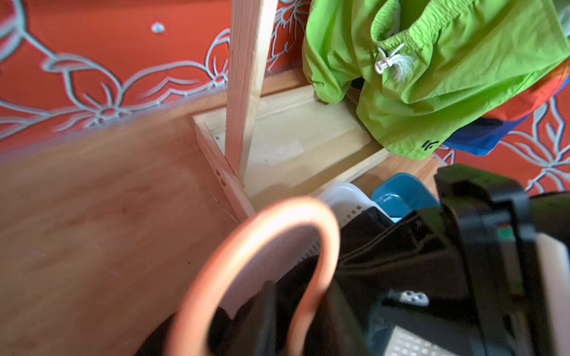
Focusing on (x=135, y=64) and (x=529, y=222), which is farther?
(x=135, y=64)

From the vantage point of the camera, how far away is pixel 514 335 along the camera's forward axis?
4.13 inches

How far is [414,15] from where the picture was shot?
37.0 centimetres

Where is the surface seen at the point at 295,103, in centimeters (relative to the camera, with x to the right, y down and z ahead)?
(2.9, -17.6, 54.4)

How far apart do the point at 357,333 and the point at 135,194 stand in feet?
1.32

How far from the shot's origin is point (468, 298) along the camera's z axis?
11.3 cm

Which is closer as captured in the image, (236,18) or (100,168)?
(236,18)

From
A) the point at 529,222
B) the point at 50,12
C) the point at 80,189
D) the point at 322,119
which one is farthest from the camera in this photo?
the point at 322,119

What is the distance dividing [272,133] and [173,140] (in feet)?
0.64

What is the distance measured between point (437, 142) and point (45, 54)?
665 mm

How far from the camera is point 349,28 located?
1.476 ft

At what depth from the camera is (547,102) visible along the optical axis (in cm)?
46.3

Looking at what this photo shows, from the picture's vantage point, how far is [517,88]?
323mm

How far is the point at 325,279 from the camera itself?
3.42 inches

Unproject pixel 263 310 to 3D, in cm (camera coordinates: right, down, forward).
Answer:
(-0.7, 4.2, 7.8)

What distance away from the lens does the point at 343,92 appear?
58.3 centimetres

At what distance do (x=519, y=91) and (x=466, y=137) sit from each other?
5.53 inches

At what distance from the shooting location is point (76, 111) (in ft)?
1.28

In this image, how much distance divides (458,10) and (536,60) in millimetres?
122

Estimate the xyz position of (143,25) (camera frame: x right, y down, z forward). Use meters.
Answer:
(-0.226, -0.231, 0.357)

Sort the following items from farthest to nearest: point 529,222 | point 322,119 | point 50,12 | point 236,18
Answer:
point 322,119 → point 50,12 → point 236,18 → point 529,222

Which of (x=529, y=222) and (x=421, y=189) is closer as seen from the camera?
(x=529, y=222)

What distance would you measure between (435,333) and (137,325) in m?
0.34
